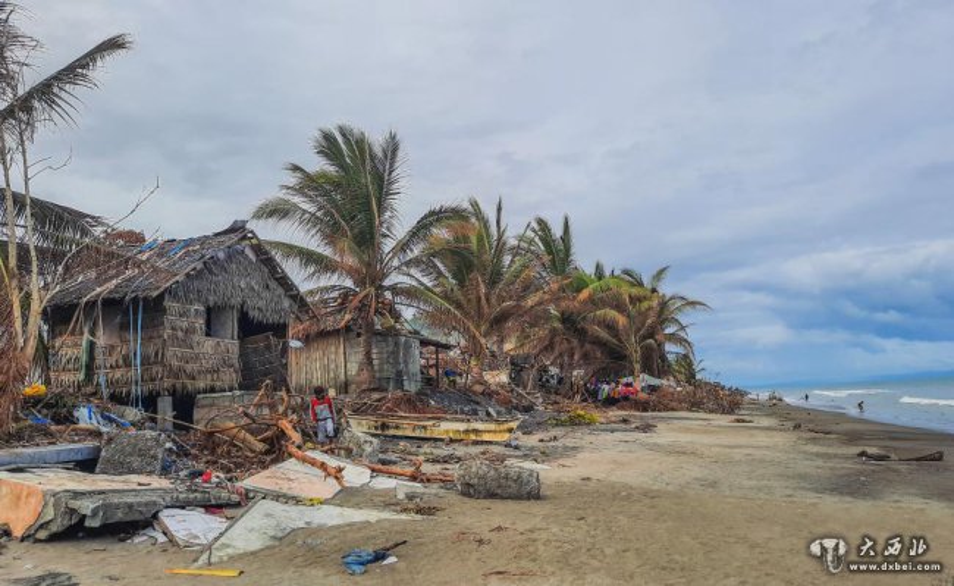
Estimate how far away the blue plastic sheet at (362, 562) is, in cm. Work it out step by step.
Opposite edges: (348, 572), (385, 550)
Actual size ≈ 35.9 cm
Apparent size = √((385 − 348)² + (572 − 550)²) = 43 px
Focal length ≈ 670 px
Distance from the camera = focal length × actual size ÷ apparent size = 670 × 35.9 ÷ 43 = 559.4 cm
